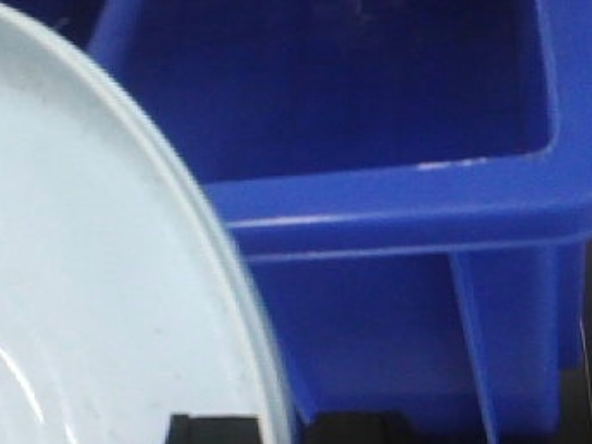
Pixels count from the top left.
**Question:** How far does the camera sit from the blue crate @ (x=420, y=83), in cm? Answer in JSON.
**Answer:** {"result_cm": 49.4}

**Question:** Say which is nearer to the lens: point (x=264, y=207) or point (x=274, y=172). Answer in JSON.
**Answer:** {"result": "point (x=264, y=207)"}

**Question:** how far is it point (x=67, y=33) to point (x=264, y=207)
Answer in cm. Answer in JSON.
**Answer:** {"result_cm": 43.7}

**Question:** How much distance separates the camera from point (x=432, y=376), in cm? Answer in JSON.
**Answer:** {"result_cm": 29.3}

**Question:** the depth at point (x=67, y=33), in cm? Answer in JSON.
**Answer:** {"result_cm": 60.5}

